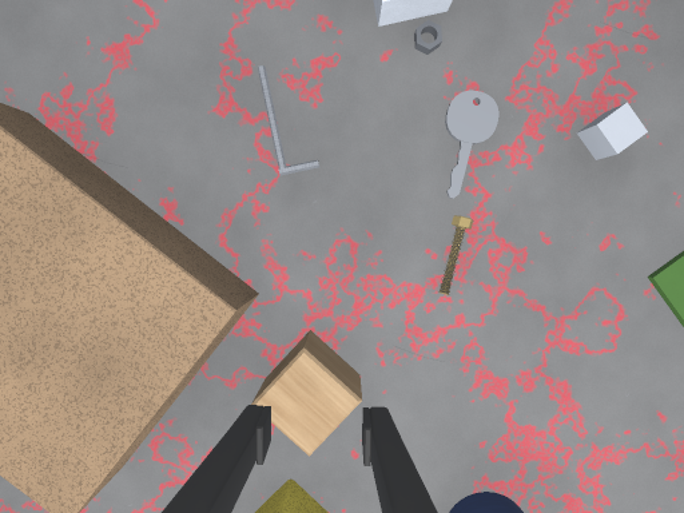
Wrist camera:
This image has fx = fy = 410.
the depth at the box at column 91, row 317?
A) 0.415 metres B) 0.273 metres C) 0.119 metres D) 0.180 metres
D)
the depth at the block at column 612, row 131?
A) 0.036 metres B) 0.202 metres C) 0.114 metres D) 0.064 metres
B)
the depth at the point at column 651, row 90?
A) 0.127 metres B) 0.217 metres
B)
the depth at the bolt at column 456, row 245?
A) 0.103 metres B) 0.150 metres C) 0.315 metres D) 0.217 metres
D)
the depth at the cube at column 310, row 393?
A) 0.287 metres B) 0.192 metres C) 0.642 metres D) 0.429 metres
B)
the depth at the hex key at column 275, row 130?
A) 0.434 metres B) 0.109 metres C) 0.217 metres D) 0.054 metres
C)
